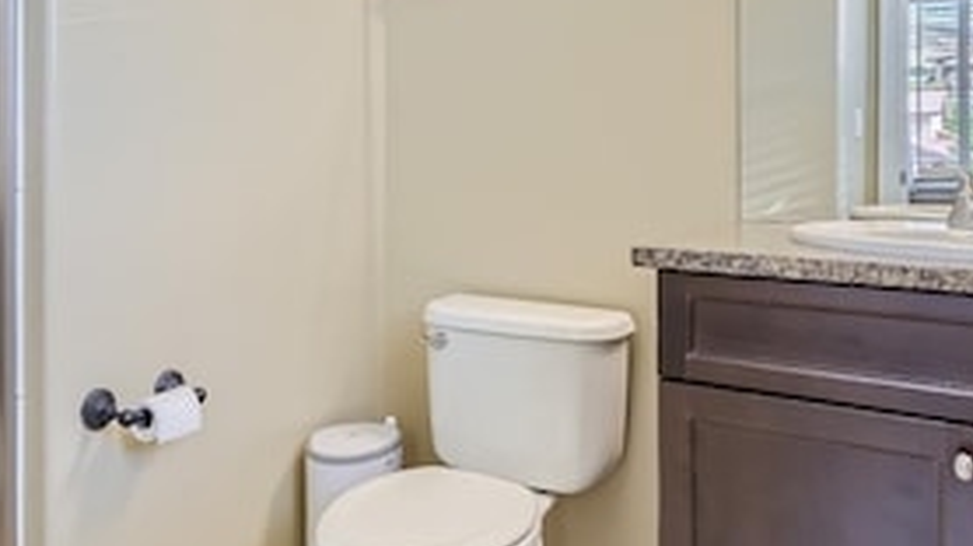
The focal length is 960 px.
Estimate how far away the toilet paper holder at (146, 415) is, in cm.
160.4
